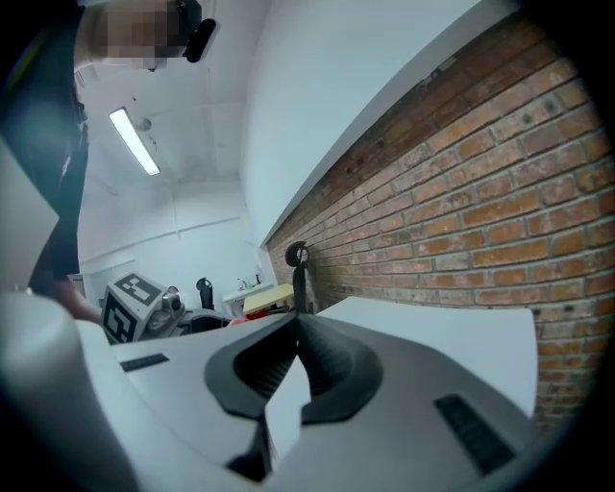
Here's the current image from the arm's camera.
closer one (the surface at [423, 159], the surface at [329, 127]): The surface at [423, 159].
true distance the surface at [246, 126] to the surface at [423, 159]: 196.3 cm.
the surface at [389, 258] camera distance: 53.0 cm.
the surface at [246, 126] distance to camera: 143.0 cm.
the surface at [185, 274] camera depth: 183.0 cm.
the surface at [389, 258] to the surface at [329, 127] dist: 54.8 cm.
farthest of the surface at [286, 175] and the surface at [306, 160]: The surface at [286, 175].
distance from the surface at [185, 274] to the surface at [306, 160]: 238.3 cm.
